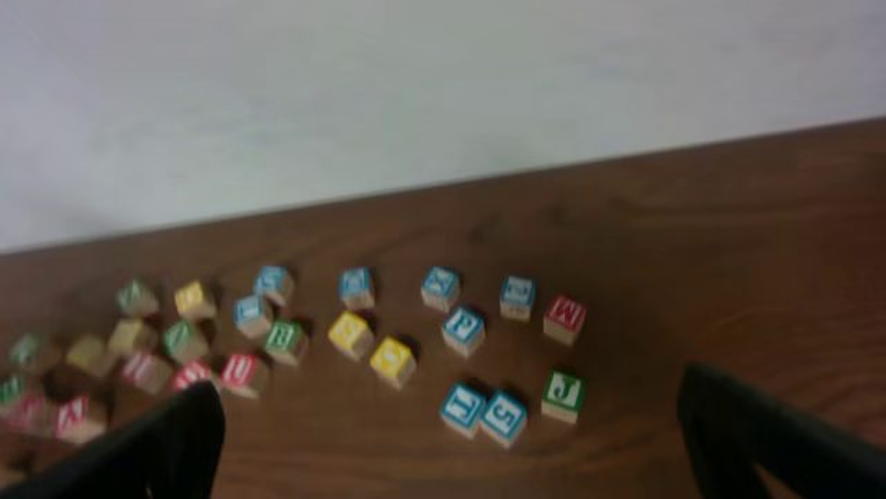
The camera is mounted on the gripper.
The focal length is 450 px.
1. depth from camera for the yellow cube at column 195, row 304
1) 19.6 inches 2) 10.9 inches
1) 19.6 inches
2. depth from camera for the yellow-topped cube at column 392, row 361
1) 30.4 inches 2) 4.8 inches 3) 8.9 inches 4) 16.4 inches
4) 16.4 inches
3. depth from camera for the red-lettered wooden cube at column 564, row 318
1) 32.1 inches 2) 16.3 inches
2) 16.3 inches
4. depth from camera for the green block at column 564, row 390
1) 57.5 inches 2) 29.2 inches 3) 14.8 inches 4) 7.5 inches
3) 14.8 inches
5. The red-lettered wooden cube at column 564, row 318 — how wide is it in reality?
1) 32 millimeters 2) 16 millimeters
1) 32 millimeters
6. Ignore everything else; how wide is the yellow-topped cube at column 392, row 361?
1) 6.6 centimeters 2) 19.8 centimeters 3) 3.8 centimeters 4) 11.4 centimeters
3) 3.8 centimeters
